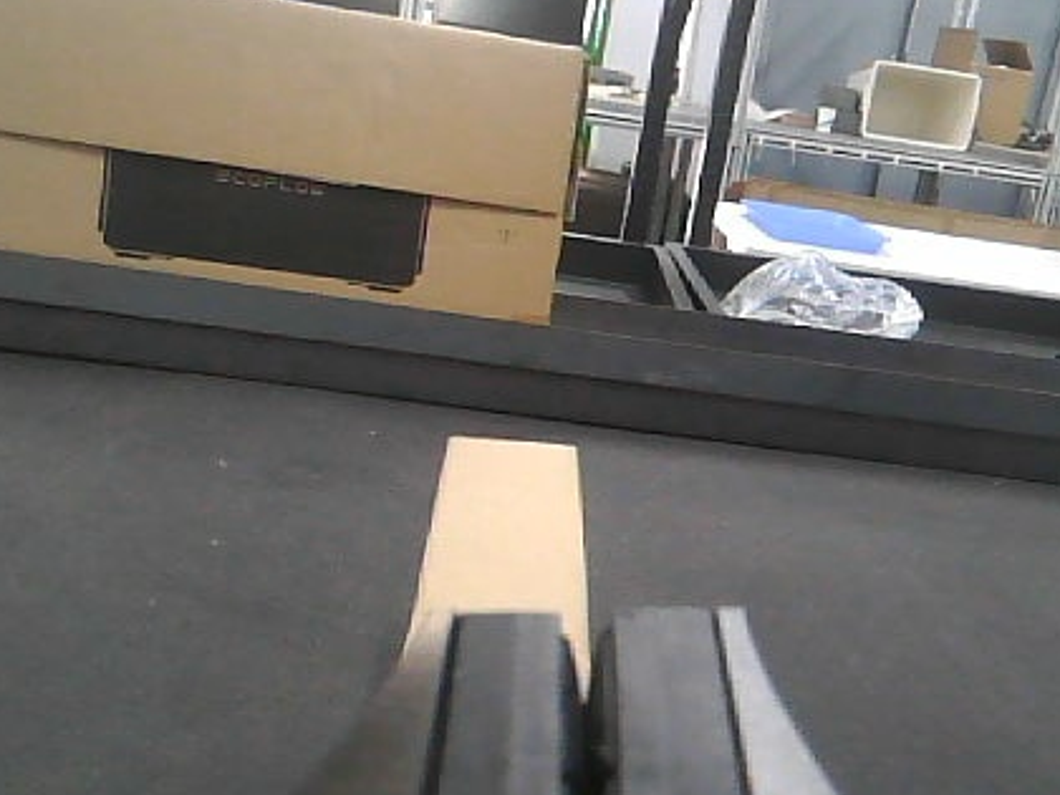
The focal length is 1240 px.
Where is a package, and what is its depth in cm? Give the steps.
Location: (145, 124)
Endpoints: (236, 279), (277, 0)
Size in pixels = √((277 − 236)² + (279 − 0)²) = 282 px
True size ≈ 21.9 cm
Depth = focal length × true size ÷ size in pixels = 1240 × 21.9 ÷ 282 = 96.3 cm
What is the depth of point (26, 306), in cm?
96.3
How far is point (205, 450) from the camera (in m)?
0.84
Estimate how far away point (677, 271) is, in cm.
189.6
